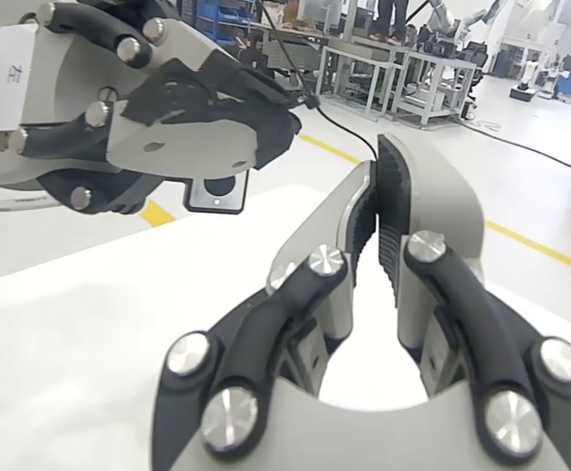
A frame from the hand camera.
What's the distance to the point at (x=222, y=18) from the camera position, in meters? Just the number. 4.845
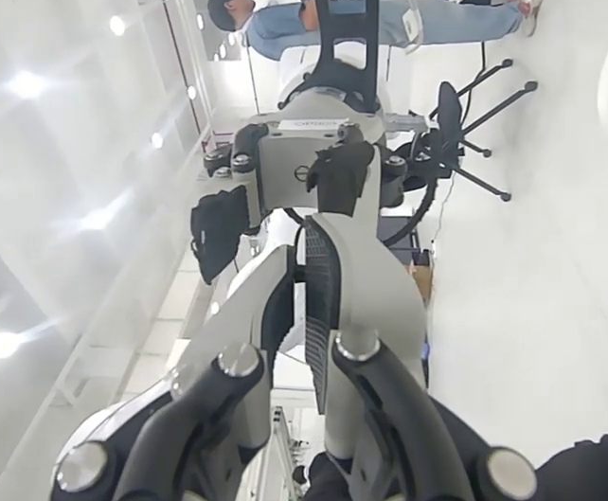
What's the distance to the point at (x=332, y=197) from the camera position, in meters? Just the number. 0.171
